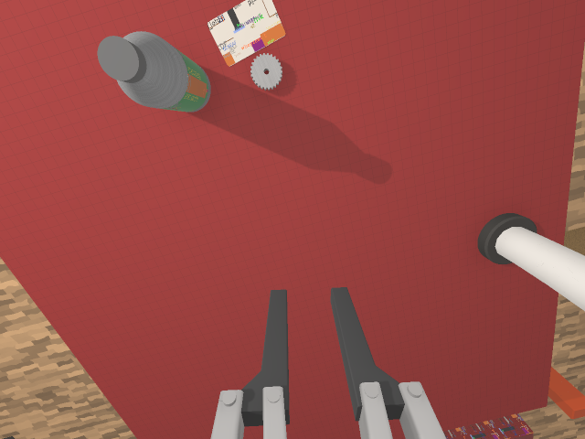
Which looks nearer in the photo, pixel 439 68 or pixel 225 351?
pixel 439 68

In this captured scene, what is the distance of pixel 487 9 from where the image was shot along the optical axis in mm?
346

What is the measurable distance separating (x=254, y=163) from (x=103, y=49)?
21.9 centimetres

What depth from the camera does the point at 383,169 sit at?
41.1cm

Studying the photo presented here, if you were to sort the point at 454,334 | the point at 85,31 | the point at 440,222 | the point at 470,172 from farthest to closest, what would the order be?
the point at 454,334 > the point at 440,222 > the point at 470,172 > the point at 85,31

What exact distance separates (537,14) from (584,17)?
6.7 centimetres

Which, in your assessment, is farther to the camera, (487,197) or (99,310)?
(99,310)

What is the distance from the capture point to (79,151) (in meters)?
0.38

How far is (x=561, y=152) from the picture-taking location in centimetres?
41.8

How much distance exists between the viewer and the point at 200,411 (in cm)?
56.8

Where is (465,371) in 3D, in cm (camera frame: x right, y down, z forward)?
(37.6, 33.0, 57.3)

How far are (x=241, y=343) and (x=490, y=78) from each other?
0.60 m

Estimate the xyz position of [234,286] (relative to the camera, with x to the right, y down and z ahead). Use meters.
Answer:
(-0.103, 0.119, 0.467)

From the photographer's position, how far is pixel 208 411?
1.868ft

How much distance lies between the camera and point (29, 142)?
1.210 ft

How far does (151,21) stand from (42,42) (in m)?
0.14

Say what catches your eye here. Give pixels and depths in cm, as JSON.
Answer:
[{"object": "bottle", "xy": [154, 72], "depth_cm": 22.7}, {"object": "gear", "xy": [269, 66], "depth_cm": 34.2}, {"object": "card", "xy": [246, 29], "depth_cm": 33.8}]

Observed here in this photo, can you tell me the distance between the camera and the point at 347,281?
1.565ft
